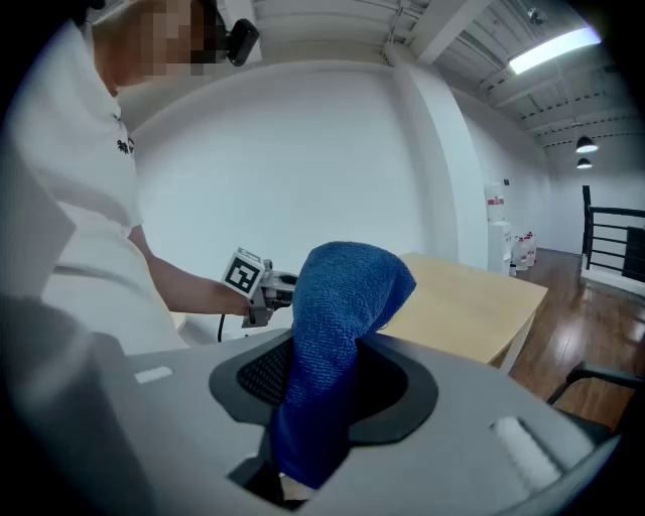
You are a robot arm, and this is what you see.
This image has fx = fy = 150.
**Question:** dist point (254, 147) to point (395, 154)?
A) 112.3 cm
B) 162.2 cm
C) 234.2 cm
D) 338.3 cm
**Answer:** A

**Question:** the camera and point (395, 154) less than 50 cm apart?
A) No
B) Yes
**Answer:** A

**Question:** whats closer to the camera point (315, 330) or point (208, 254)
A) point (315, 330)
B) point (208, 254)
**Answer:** A

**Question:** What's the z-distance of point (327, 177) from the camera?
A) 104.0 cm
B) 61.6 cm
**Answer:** A

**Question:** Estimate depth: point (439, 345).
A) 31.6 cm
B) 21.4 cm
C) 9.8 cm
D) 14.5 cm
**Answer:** A

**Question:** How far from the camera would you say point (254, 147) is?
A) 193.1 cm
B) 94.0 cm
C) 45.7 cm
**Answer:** B

